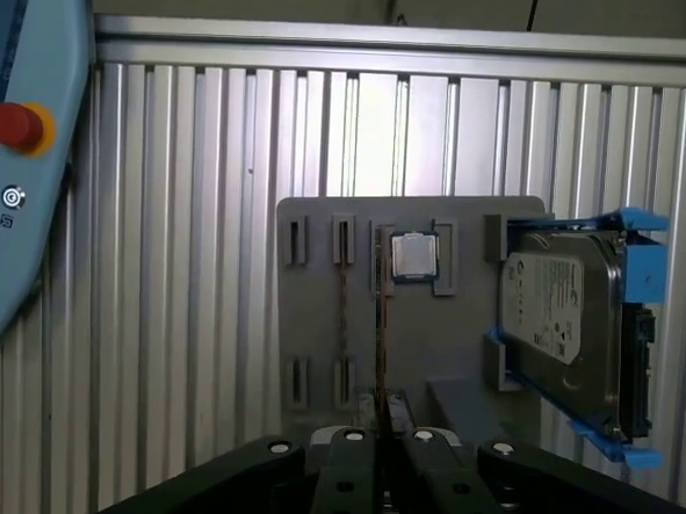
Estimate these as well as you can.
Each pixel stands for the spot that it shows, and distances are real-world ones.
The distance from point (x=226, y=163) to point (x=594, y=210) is twenty-nine centimetres.
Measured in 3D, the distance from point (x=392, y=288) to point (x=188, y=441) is twenty-one centimetres.
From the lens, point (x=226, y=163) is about thirty-six centimetres away.
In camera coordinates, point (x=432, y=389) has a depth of thirty-four centimetres.
